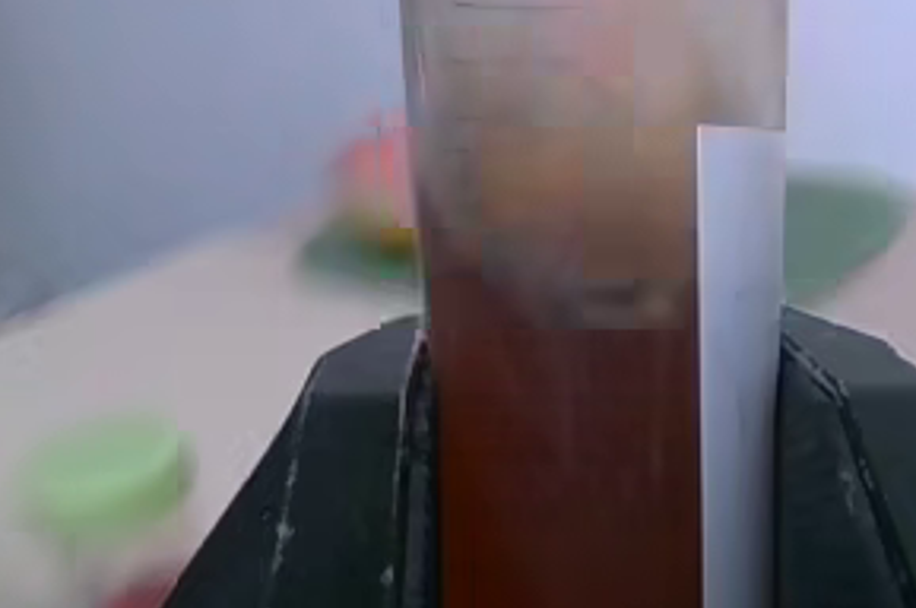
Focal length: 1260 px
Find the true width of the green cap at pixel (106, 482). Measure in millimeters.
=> ~34 mm.
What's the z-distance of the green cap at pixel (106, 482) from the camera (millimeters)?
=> ~256 mm.
